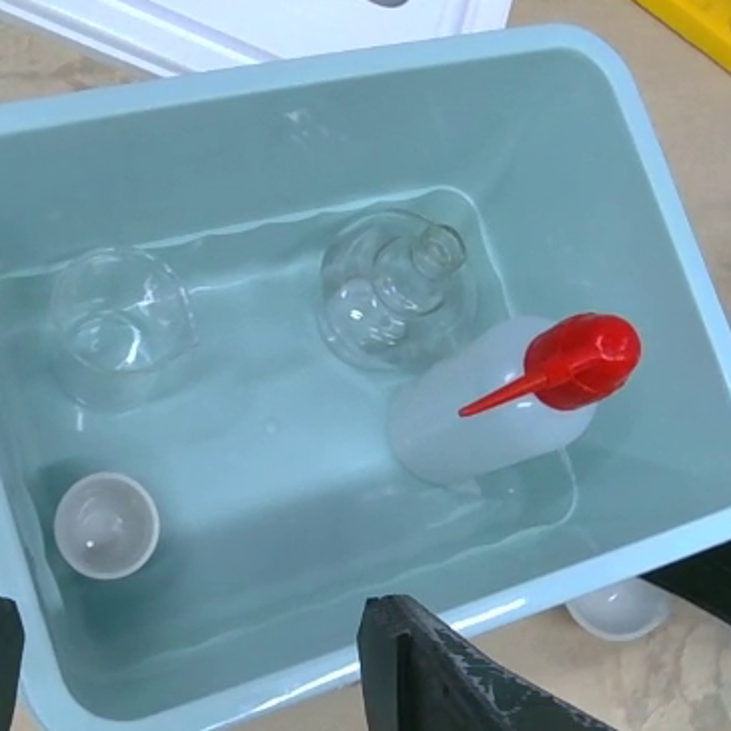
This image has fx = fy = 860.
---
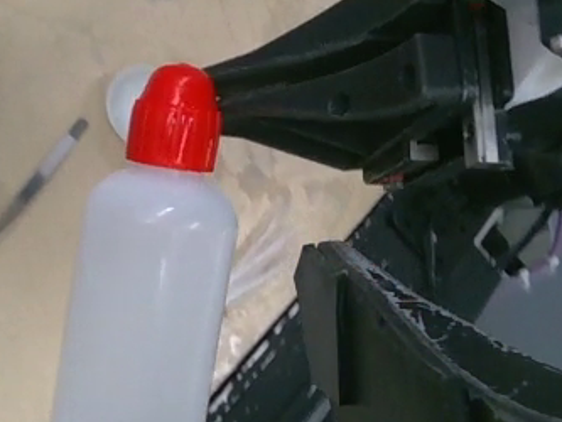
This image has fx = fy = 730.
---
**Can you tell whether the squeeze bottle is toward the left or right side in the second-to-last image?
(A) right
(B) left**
A

